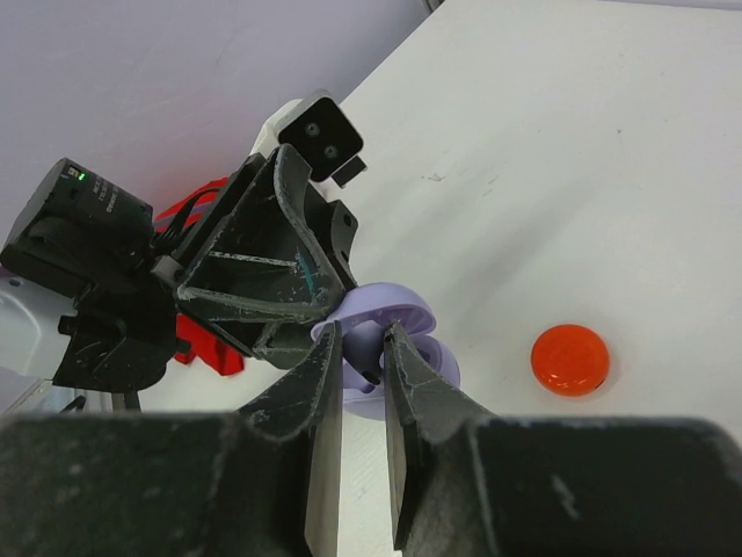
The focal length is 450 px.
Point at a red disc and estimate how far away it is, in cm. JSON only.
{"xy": [570, 359], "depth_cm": 29.6}
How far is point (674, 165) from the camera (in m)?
0.34
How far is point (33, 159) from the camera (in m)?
0.55
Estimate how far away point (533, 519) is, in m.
0.03
